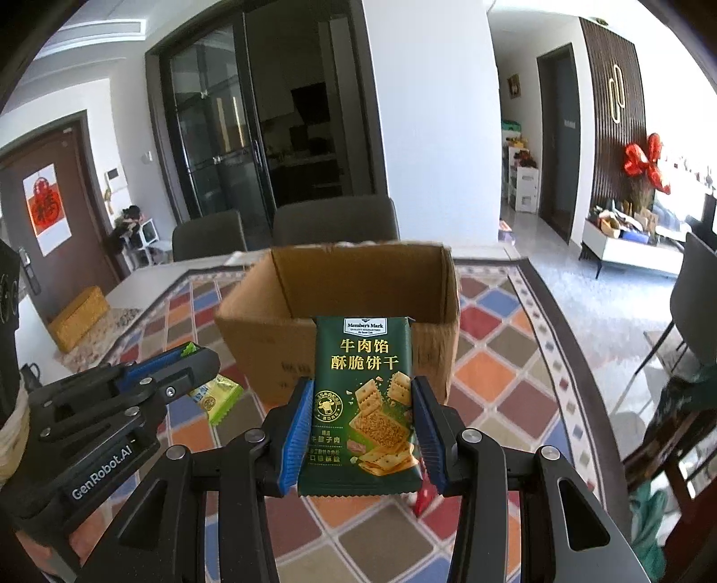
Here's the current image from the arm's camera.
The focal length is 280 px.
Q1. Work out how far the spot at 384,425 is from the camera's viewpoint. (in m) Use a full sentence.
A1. The z-distance from the camera to the spot at 384,425 is 0.104 meters.

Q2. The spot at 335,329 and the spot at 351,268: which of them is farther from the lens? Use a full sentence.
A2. Measured from the camera, the farther of the spot at 335,329 and the spot at 351,268 is the spot at 351,268.

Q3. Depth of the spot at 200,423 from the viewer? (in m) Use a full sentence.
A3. The spot at 200,423 appears at a camera distance of 0.313 meters.

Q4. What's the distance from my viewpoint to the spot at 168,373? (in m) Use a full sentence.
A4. The distance from the camera to the spot at 168,373 is 0.096 meters.

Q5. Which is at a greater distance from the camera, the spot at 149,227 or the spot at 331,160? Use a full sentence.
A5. Of the spot at 149,227 and the spot at 331,160, the one farther from the camera is the spot at 331,160.

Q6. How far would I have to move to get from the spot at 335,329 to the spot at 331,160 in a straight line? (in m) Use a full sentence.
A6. The segment joining the spot at 335,329 and the spot at 331,160 has a length of 3.377 meters.

